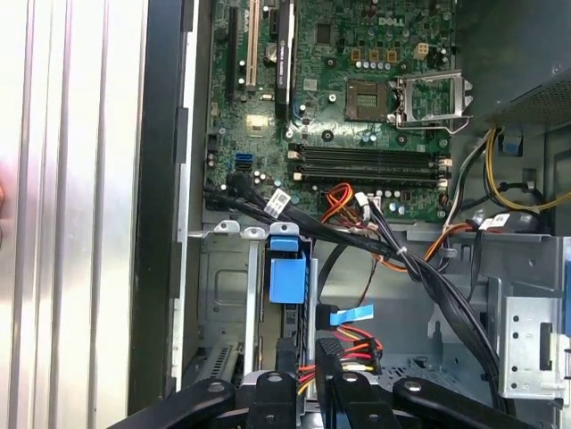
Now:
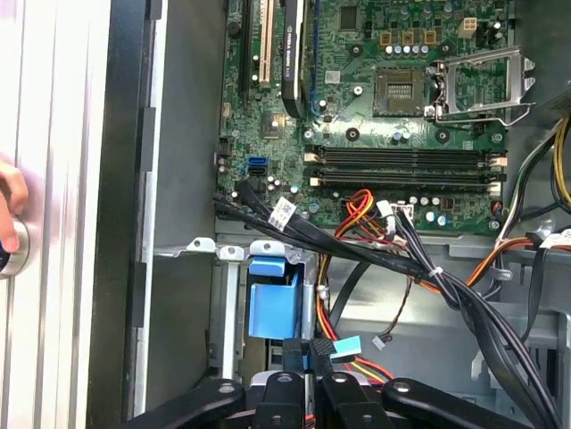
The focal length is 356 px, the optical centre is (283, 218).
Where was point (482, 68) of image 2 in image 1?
[431, 85]
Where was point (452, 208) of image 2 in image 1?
[409, 200]
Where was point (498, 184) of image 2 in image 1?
[445, 180]
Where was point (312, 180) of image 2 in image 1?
[296, 174]
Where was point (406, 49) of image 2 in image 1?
[372, 65]
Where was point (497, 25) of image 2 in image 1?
[443, 51]
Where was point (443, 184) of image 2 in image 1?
[404, 180]
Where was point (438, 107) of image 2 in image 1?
[398, 116]
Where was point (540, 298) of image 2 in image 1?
[479, 270]
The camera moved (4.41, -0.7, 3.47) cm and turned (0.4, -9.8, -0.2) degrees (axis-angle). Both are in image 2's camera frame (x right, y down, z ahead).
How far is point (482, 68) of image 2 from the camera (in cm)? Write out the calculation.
Same point in image 1: (431, 85)
Lens distortion: small
Corrected for the turn = (431, 85) rotated by (-0.4, 9.8, 0.2) degrees = (509, 76)
Disparity in x = 509 - 482 = 27 px
Pixels from centre = 509 - 283 = 226 px
Depth = (focal length * move right - pixels from centre * move ahead) / disparity = (356 * 4.41 - 226 * 3.47) / 27 = (1569.96 - 784.22) / 27 = 785.74 / 27 = 29.1 cm
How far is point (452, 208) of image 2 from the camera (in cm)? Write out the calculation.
Same point in image 1: (409, 200)
Lens distortion: small
Corrected for the turn = (409, 200) rotated by (-0.4, 9.8, 0.2) degrees = (483, 202)
Disparity in x = 483 - 452 = 31 px
Pixels from centre = 483 - 283 = 200 px
Depth = (focal length * move right - pixels from centre * move ahead) / disparity = (356 * 4.41 - 200 * 3.47) / 31 = (1569.96 - 694) / 31 = 875.96 / 31 = 28.3 cm
